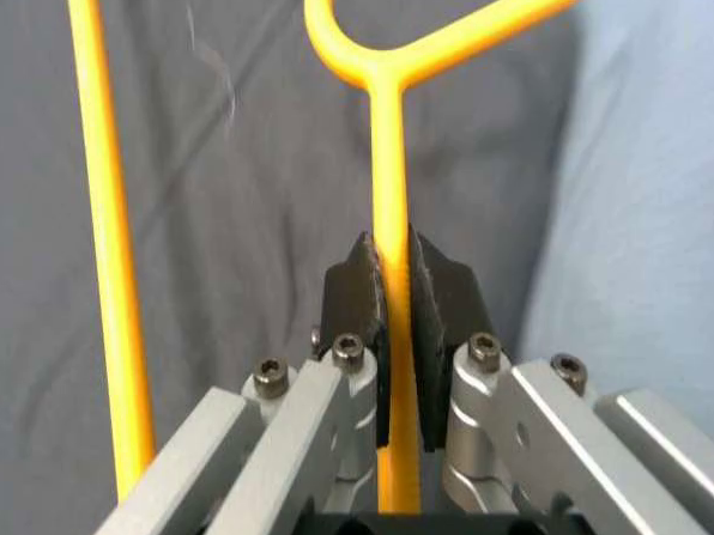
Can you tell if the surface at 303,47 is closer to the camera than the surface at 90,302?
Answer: No.
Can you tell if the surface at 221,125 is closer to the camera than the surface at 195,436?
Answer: No.
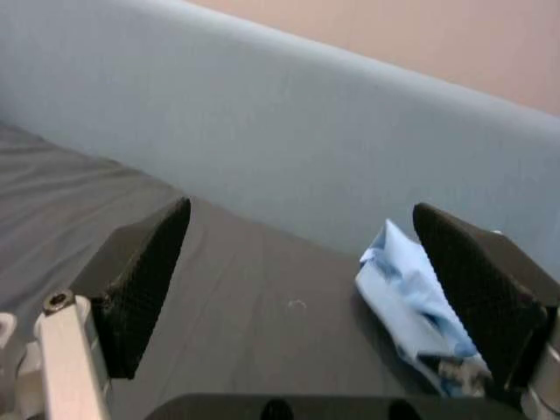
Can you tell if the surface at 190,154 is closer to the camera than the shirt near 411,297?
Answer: No.
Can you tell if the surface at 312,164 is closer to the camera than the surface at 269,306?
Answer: No.
